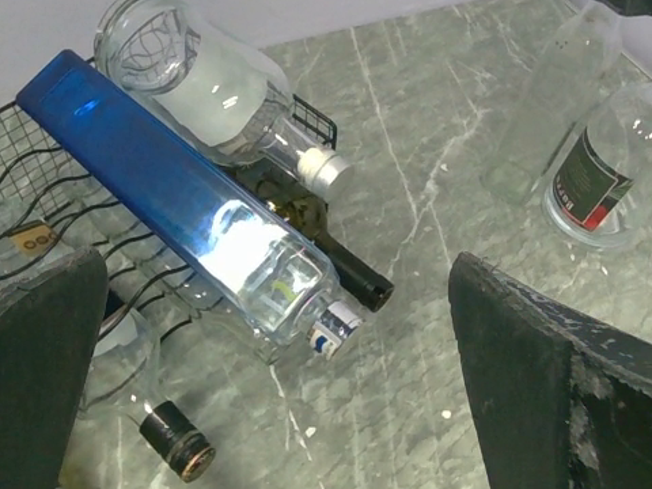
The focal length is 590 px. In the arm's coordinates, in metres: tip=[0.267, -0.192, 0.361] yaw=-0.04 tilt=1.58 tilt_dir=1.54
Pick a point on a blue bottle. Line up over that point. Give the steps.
Blue bottle: pixel (175, 201)
Where the gripper would land: below the image
Gap right in the image ≈ -0.063 m
Gap up in the image ≈ 0.158 m
Image right, in the arm's axes = (cos(yaw), sin(yaw)) = (cos(-0.04), sin(-0.04)) = (0.999, -0.040)
Image up, in the arm's axes = (-sin(yaw), cos(yaw)) = (0.040, 0.999)
Move = gap right · image right + gap up · image up = -0.063 · (0.999, -0.040) + 0.158 · (0.040, 0.999) = (-0.057, 0.160) m
New position = tip + move = (0.267, -0.192) + (-0.057, 0.160) = (0.210, -0.032) m
Distance to move = √((-0.057)² + 0.160²) = 0.170 m
Lined up to begin with (within 0.02 m)? 0.170 ≥ 0.02, so no
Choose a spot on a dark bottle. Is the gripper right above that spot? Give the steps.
Dark bottle: pixel (357, 275)
Where the gripper would land: below the image
Gap right in the image ≈ 0.075 m
Gap up in the image ≈ 0.175 m
Image right, in the arm's axes = (cos(yaw), sin(yaw)) = (cos(-0.04), sin(-0.04)) = (0.999, -0.040)
Image up, in the arm's axes = (-sin(yaw), cos(yaw)) = (0.040, 0.999)
Move = gap right · image right + gap up · image up = 0.075 · (0.999, -0.040) + 0.175 · (0.040, 0.999) = (0.082, 0.172) m
New position = tip + move = (0.267, -0.192) + (0.082, 0.172) = (0.349, -0.020) m
Distance to move = √(0.082² + 0.172²) = 0.191 m
Lined up (within 0.02 m)? 0.191 ≥ 0.02, so no
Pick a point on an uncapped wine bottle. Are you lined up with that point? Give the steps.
Uncapped wine bottle: pixel (556, 120)
Where the gripper would land: below the image
Gap right in the image ≈ 0.244 m
Gap up in the image ≈ 0.296 m
Image right, in the arm's axes = (cos(yaw), sin(yaw)) = (cos(-0.04), sin(-0.04)) = (0.999, -0.040)
Image up, in the arm's axes = (-sin(yaw), cos(yaw)) = (0.040, 0.999)
Move = gap right · image right + gap up · image up = 0.244 · (0.999, -0.040) + 0.296 · (0.040, 0.999) = (0.256, 0.286) m
New position = tip + move = (0.267, -0.192) + (0.256, 0.286) = (0.523, 0.094) m
Distance to move = √(0.256² + 0.286²) = 0.384 m
Lined up (within 0.02 m)? 0.384 ≥ 0.02, so no
